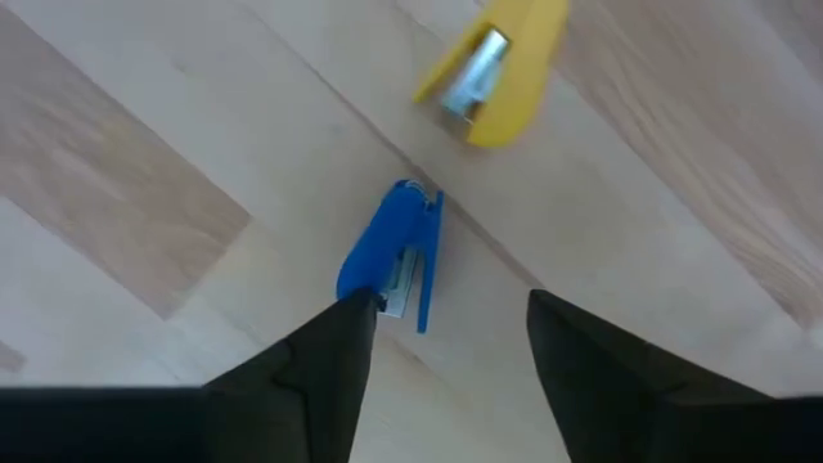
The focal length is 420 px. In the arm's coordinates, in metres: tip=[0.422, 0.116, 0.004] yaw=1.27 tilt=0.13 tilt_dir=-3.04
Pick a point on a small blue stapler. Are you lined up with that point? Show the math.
Small blue stapler: at (392, 259)
Where the gripper would land: (451, 282)
Gap right in the picture: about -0.016 m
Gap up in the picture: about 0.012 m
Picture right, in the arm's axes = (cos(yaw), sin(yaw)) = (cos(1.27), sin(1.27)) = (0.296, 0.955)
Picture up, in the arm's axes = (-sin(yaw), cos(yaw)) = (-0.955, 0.296)
Move = gap right * picture right + gap up * picture up = -0.016 * (0.296, 0.955) + 0.012 * (-0.955, 0.296) = (-0.016, -0.012) m
New position = tip + move = (0.422, 0.116) + (-0.016, -0.012) = (0.406, 0.104) m
Distance to move = sqrt((-0.016)^2 + (-0.012)^2) = 0.02000 m
Lined up (within 0.02 m)? 0.02000 >= 0.02, so no
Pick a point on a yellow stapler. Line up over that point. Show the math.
Yellow stapler: at (495, 70)
Where the gripper would land: (451, 282)
Gap right in the picture: about 0.008 m
Gap up in the picture: about 0.058 m
Picture right, in the arm's axes = (cos(yaw), sin(yaw)) = (cos(1.27), sin(1.27)) = (0.296, 0.955)
Picture up, in the arm's axes = (-sin(yaw), cos(yaw)) = (-0.955, 0.296)
Move = gap right * picture right + gap up * picture up = 0.008 * (0.296, 0.955) + 0.058 * (-0.955, 0.296) = (-0.053, 0.025) m
New position = tip + move = (0.422, 0.116) + (-0.053, 0.025) = (0.369, 0.141) m
Distance to move = sqrt((-0.053)^2 + 0.025^2) = 0.059 m
Lined up before the move (within 0.02 m)? 0.059 >= 0.02, so no
